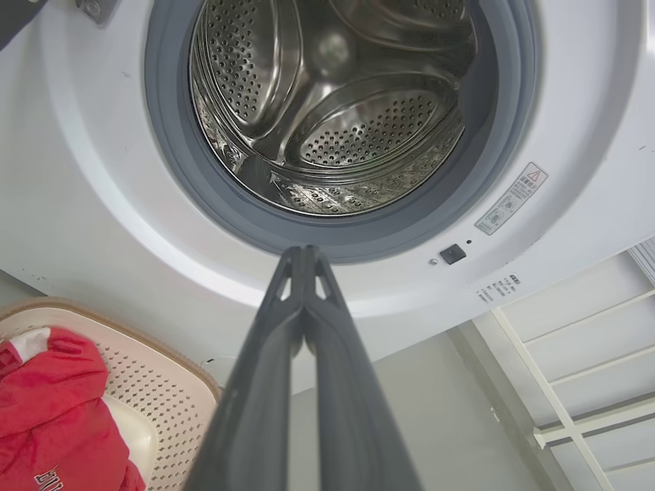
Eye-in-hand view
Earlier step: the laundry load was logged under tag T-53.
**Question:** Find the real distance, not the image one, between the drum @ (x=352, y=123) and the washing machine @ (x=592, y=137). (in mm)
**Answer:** A string stretched from the drum @ (x=352, y=123) to the washing machine @ (x=592, y=137) would measure 470 mm.

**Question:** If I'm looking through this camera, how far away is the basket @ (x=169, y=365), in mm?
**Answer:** The basket @ (x=169, y=365) lies at roughly 429 mm from the camera.

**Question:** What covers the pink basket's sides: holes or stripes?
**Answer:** Holes

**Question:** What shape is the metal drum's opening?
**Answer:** The drum's opening is round.

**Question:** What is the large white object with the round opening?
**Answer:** It is a front-loading washing machine.

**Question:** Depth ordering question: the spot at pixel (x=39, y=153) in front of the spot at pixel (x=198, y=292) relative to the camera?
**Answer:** Yes.

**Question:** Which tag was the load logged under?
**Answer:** Tag T-53

